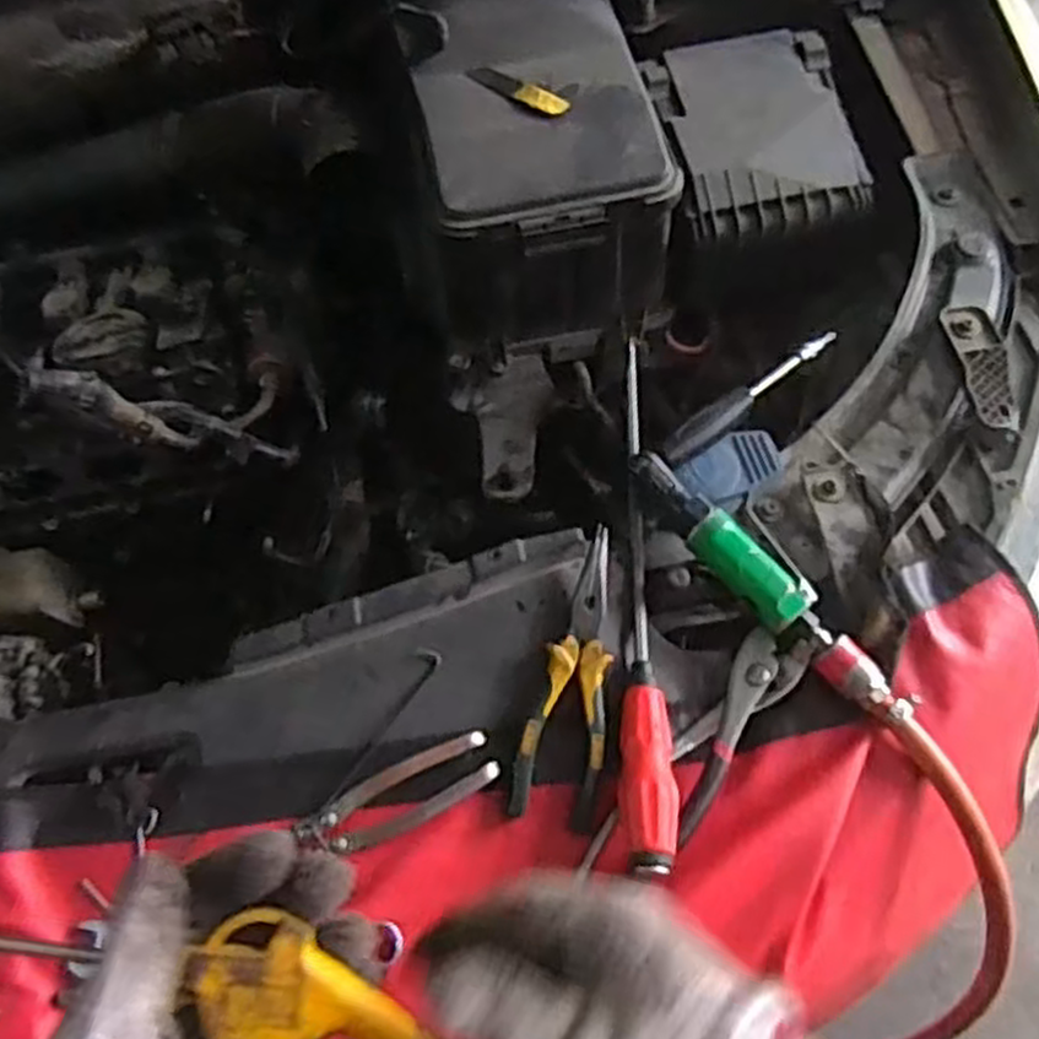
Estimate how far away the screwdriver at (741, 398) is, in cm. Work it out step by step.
Edge pixels: (663, 458), (836, 333)
Real size parallel to the image plane ~ 15.9 cm
Size in the image = sqrt((836 - 663)**2 + (458 - 333)**2) = 213 px
Focal length ~ 920 px
Depth = focal length * real size / size in the image = 920 * 15.9 / 213 = 68.7 cm
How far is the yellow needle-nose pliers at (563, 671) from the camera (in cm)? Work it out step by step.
Edge pixels: (594, 536), (523, 815)
Real size parallel to the image plane ~ 18.5 cm
Size in the image = sqrt((594 - 523)**2 + (815 - 536)**2) = 288 px
Depth = focal length * real size / size in the image = 920 * 18.5 / 288 = 59.1 cm
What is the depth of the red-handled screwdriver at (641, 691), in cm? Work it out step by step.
Edge pixels: (638, 346), (635, 876)
Real size parallel to the image plane ~ 36.1 cm
Size in the image = sqrt((638 - 635)**2 + (876 - 346)**2) = 530 px
Depth = focal length * real size / size in the image = 920 * 36.1 / 530 = 62.7 cm
